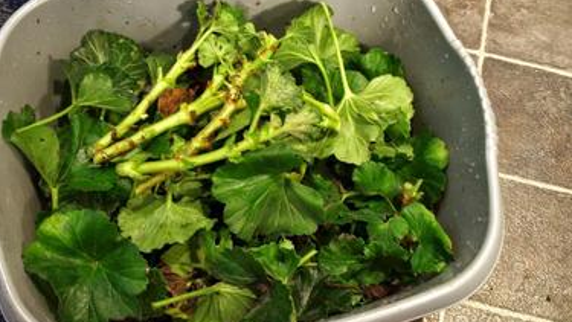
longest extent of the green geranium leaf at x=87, y=269: 8.7 cm
more distant of the green geranium leaf at x=87, y=269 / the grey plastic tub: the grey plastic tub
